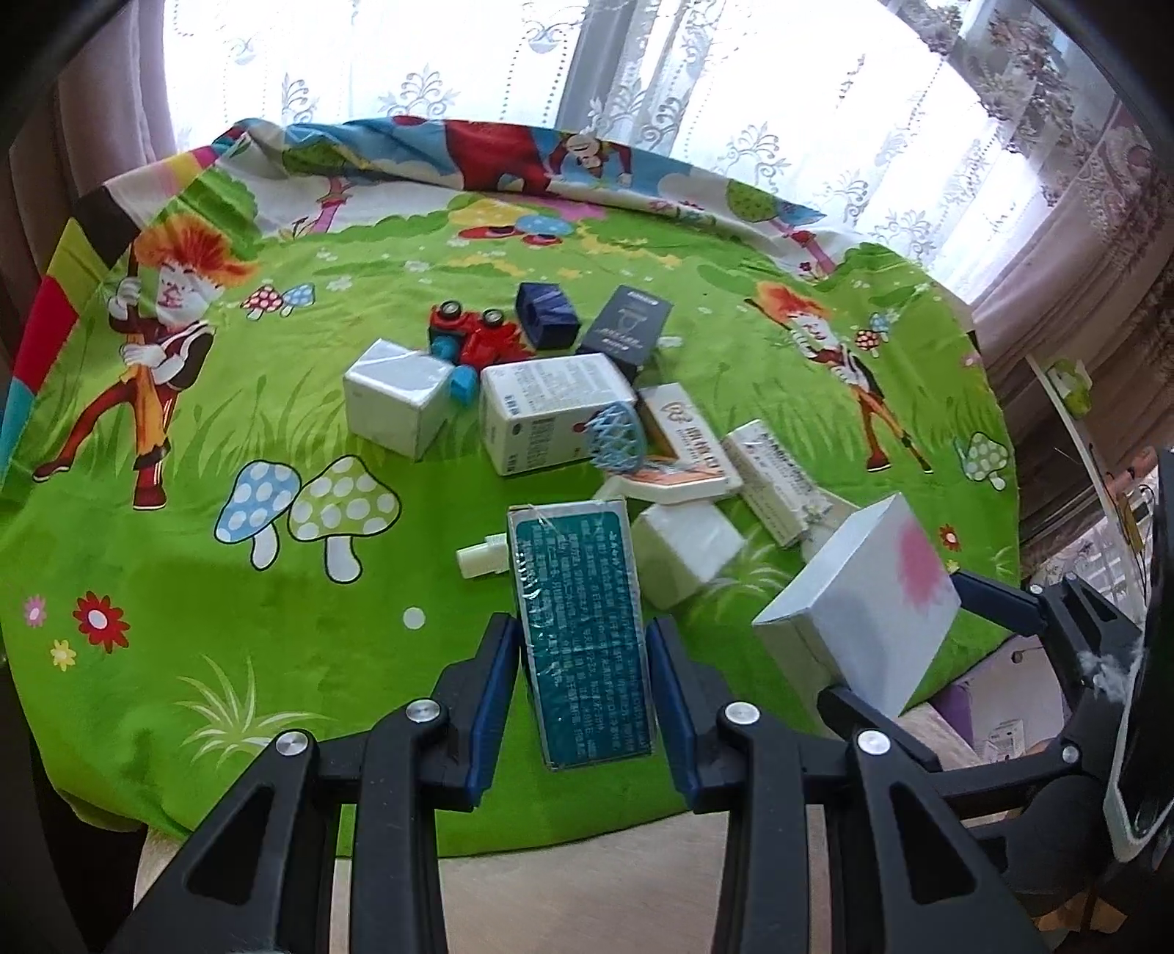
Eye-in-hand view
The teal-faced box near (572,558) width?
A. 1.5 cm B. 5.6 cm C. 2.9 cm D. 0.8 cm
C. 2.9 cm

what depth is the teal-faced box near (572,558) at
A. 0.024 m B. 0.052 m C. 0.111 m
C. 0.111 m

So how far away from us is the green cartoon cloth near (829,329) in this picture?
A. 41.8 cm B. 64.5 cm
A. 41.8 cm

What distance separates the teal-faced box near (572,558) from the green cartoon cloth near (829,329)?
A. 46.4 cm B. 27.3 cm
A. 46.4 cm

